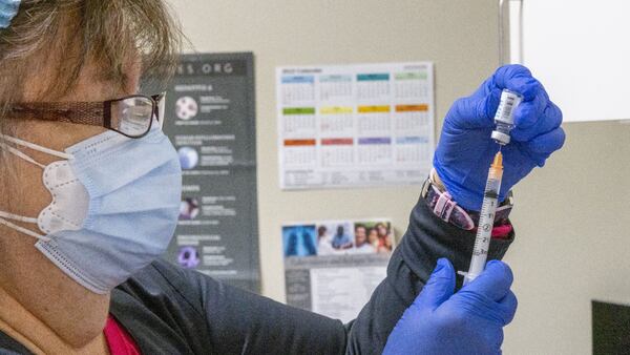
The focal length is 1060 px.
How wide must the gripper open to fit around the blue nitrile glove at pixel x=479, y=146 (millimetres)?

89 millimetres.

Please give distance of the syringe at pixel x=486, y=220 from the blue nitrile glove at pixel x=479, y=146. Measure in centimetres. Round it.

8 centimetres.

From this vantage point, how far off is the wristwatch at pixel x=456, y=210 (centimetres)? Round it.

94 centimetres.

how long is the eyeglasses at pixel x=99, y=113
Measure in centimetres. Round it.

13 centimetres.

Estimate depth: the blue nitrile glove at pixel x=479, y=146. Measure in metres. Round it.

0.96 metres.

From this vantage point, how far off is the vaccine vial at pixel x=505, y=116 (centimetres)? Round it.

89 centimetres.

